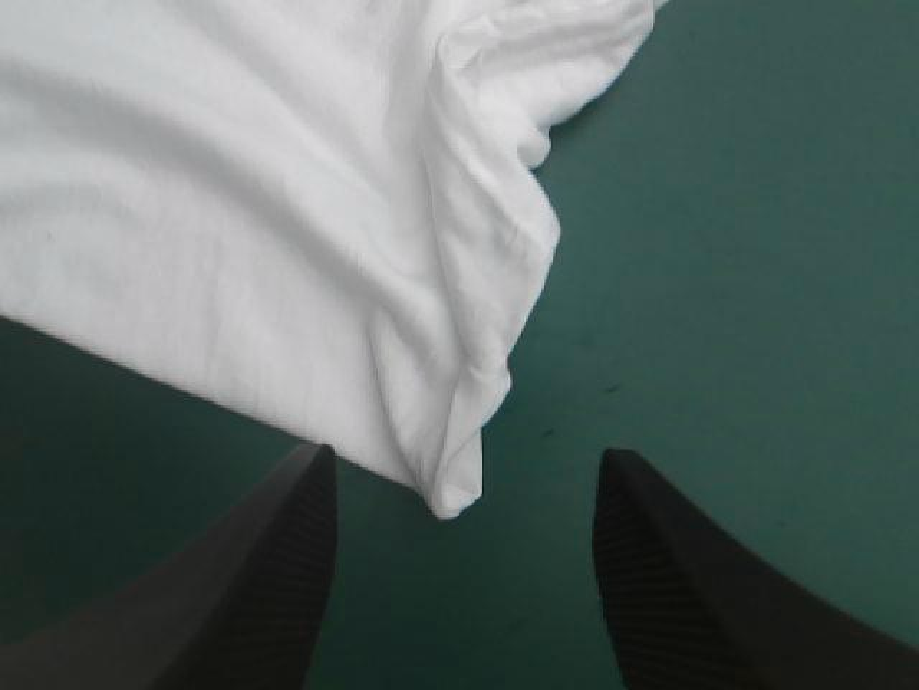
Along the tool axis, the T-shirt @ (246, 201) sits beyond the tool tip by 0.19 m.
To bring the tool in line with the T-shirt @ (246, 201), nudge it left.
